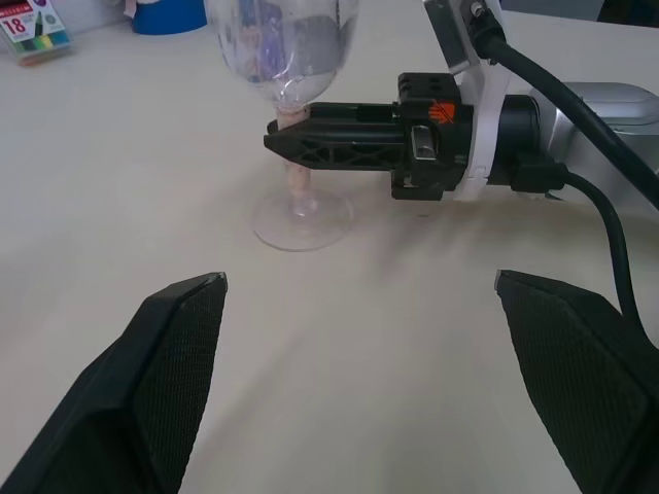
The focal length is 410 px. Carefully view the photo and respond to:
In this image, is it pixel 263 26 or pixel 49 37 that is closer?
pixel 263 26

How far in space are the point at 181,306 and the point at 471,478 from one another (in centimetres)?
12.2

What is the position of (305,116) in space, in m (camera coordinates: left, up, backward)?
(0.013, 0.069, -0.211)

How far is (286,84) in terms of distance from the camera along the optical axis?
0.185 metres

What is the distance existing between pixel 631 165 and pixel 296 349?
0.499 ft

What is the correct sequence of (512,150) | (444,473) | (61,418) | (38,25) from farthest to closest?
1. (38,25)
2. (512,150)
3. (444,473)
4. (61,418)

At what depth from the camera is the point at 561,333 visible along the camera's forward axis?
0.247ft

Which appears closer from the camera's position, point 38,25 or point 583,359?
point 583,359

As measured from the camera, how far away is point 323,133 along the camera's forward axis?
20.4 cm

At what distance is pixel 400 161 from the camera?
8.12 inches

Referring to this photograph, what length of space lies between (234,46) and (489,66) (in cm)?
11.1

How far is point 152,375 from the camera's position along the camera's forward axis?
63 millimetres

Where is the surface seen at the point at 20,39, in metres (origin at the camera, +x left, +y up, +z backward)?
(0.367, 0.249, -0.473)

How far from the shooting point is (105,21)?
602mm

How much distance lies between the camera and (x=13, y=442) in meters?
0.166

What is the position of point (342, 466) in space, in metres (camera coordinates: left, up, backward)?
(-0.004, -0.083, -0.153)

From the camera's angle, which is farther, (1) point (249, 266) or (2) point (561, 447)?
(1) point (249, 266)

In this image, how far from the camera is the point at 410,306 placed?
21.1 cm

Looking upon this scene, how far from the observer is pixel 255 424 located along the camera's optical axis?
0.167 metres

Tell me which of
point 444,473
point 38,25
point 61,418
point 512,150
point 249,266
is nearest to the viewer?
point 61,418

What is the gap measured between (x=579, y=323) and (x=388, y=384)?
11.9 centimetres

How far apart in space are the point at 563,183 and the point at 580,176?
0.042ft

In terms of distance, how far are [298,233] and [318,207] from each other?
0.028 metres
